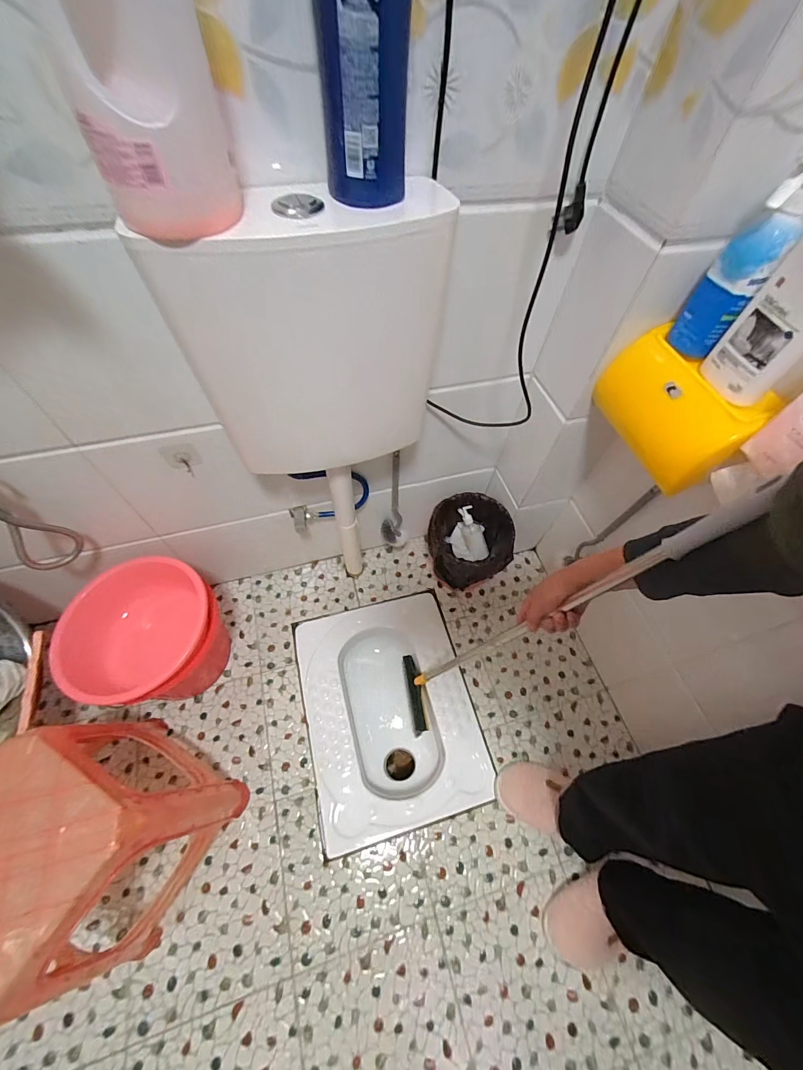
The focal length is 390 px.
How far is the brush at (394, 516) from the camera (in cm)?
105.5
